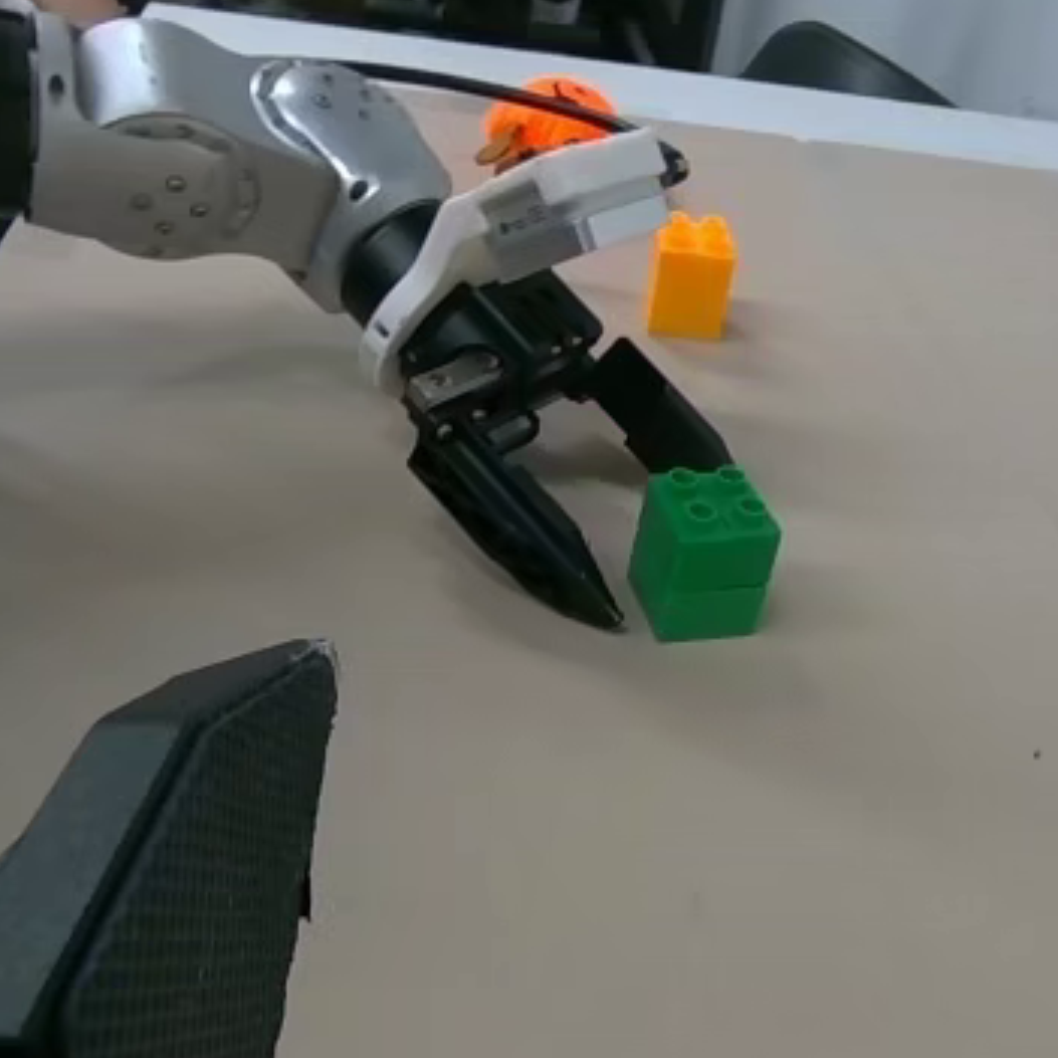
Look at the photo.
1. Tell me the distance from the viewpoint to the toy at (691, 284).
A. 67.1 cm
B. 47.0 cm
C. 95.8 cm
B
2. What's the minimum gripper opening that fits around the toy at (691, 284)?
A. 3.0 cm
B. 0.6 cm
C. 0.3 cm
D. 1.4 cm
A
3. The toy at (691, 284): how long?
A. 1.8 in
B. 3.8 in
A
